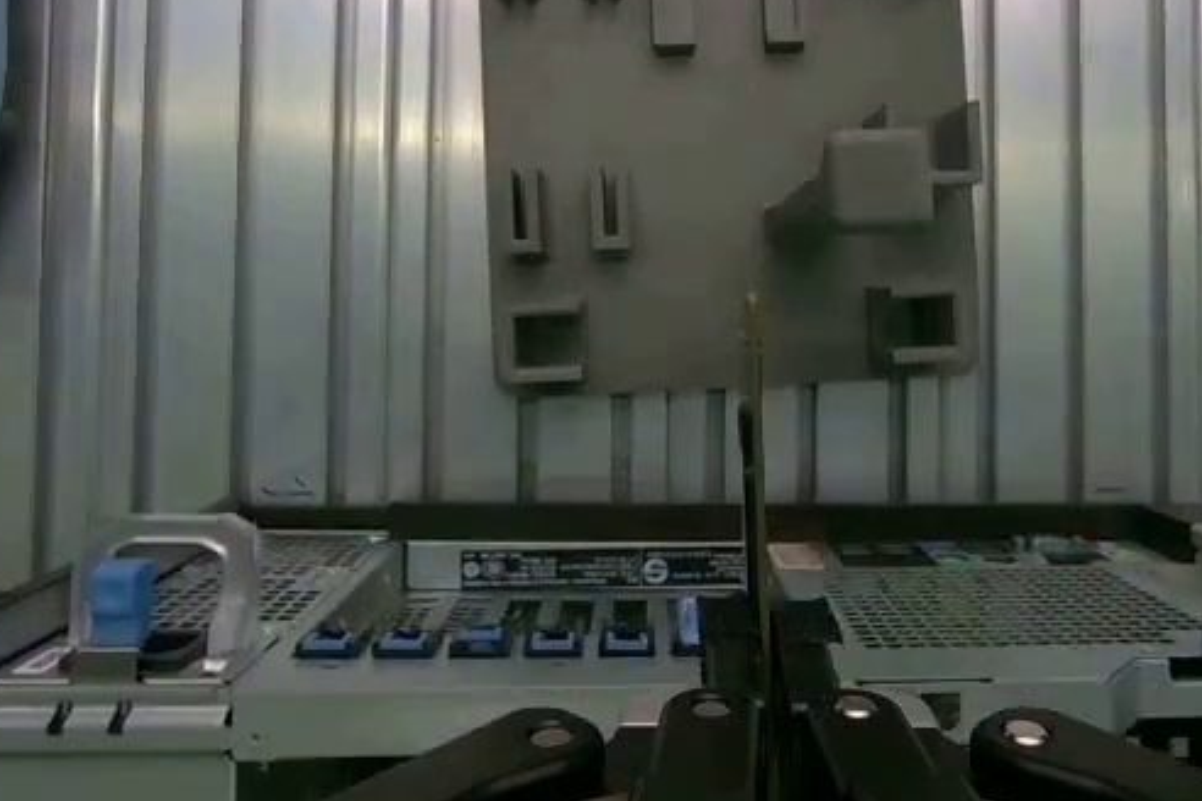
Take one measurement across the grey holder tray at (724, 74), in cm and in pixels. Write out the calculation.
Physical span ≈ 19.9 cm
Opposite edges: (487, 143), (975, 124)
Span in pixels = √((975 − 487)² + (143 − 124)²) = 488 px
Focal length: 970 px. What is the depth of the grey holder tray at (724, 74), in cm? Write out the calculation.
Distance from the camera = focal length × physical span / span in pixels = 970 × 19.9 / 488 = 39.6 cm
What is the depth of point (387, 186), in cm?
40.9
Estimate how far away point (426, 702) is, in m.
0.237
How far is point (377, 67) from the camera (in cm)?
41.1
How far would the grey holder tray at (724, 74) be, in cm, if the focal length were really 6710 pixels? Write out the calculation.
Distance from the camera = focal length × physical span / span in pixels = 6710 × 19.9 / 488 = 273.6 cm
